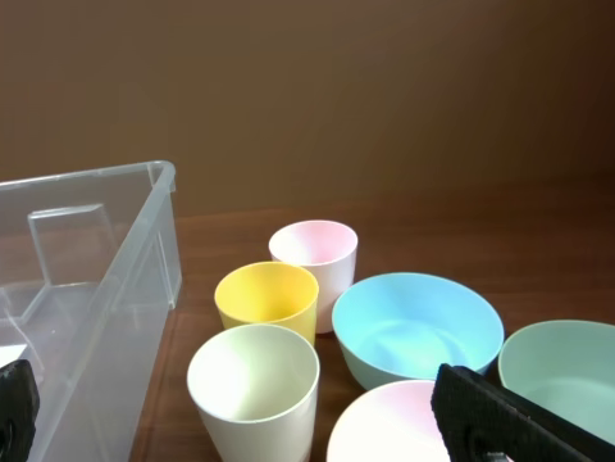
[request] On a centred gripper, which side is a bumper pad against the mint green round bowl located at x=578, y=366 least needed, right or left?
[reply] Left.
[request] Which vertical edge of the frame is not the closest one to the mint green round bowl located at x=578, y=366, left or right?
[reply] Left.
